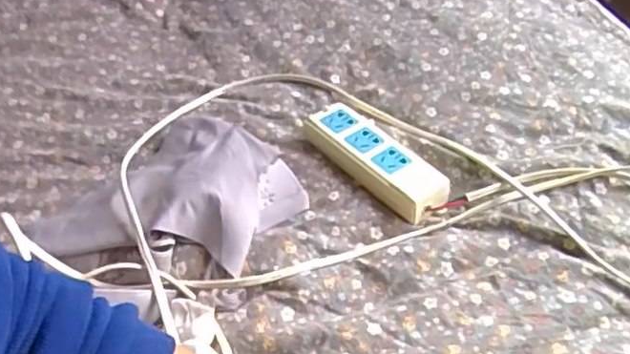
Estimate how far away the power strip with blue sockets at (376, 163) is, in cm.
64.1
